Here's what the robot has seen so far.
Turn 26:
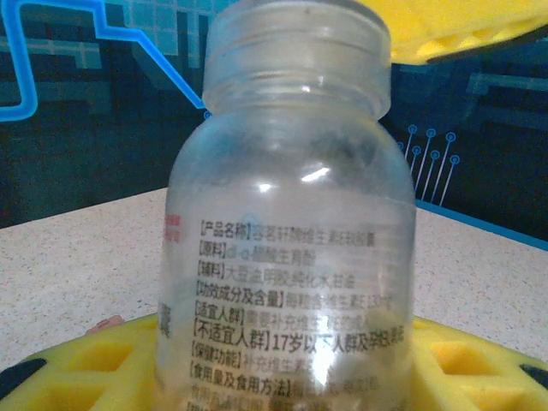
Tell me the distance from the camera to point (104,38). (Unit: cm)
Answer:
47.0 cm
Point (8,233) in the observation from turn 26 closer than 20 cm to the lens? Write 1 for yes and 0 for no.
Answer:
0
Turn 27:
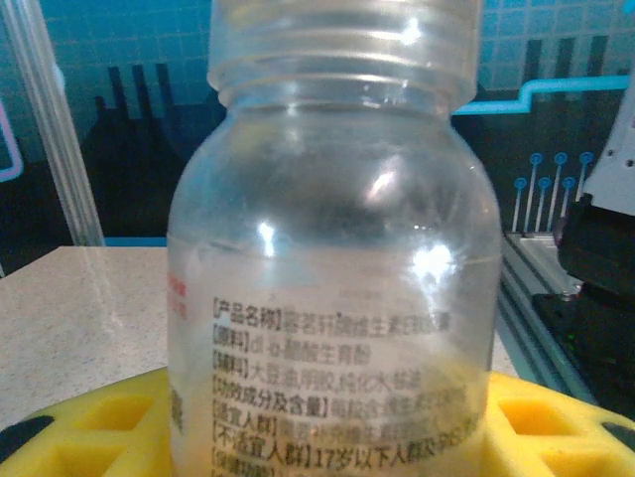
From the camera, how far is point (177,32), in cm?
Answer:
60.6 cm
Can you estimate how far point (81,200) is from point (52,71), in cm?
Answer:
22.2 cm
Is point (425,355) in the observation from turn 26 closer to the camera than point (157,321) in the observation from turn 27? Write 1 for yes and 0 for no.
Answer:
1
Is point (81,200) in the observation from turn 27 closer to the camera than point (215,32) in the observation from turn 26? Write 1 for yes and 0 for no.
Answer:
0
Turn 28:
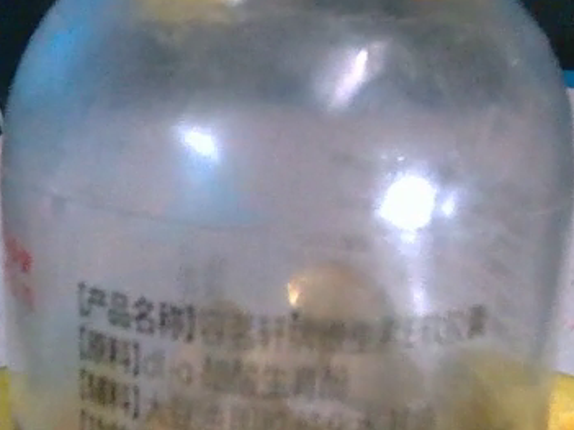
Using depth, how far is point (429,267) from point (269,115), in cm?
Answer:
1.6 cm
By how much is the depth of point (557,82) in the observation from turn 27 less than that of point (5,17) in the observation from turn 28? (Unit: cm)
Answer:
10.8 cm
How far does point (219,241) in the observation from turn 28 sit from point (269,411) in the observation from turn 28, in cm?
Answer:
1.2 cm
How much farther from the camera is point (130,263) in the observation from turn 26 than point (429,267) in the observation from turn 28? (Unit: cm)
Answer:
35.4 cm
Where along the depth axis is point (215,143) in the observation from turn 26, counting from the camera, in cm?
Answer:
5.6 cm
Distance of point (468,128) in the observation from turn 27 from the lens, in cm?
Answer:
59.5 cm
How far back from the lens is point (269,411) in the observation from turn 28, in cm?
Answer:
4.5 cm
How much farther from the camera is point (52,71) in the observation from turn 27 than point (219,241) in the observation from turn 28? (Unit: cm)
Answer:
59.5 cm
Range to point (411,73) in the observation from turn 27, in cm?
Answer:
5.3 cm
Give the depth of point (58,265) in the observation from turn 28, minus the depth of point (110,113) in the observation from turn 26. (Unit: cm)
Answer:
-45.8 cm
